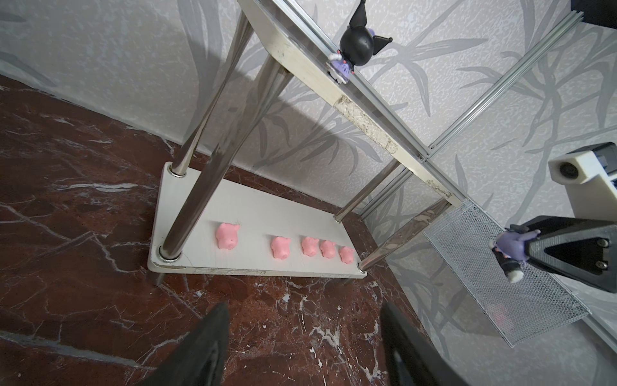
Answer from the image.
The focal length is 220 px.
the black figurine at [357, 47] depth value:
22.2 cm
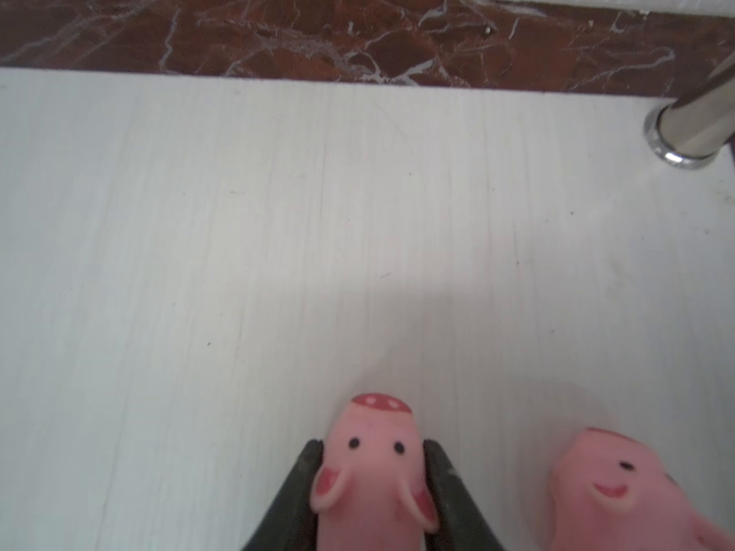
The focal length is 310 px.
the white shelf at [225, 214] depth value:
12.3 cm
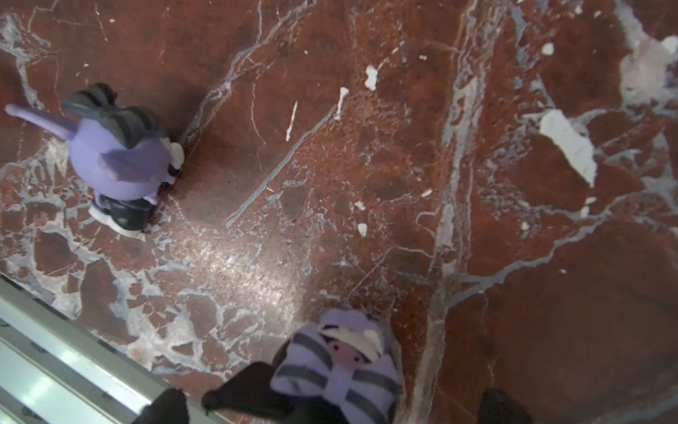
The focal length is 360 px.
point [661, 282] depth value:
12.4 cm
